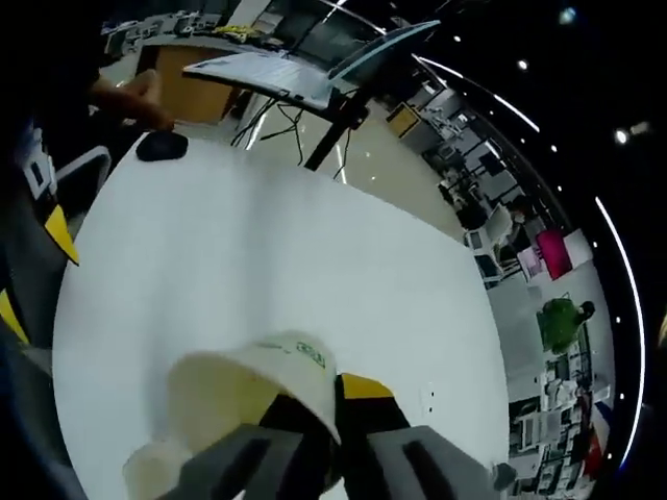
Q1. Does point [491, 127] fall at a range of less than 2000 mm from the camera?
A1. no

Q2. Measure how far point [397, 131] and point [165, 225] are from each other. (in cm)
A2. 452.7

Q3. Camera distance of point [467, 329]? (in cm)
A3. 54.0

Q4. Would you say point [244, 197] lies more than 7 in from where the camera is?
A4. yes

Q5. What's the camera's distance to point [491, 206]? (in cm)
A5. 303.8

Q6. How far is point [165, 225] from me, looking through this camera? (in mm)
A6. 223

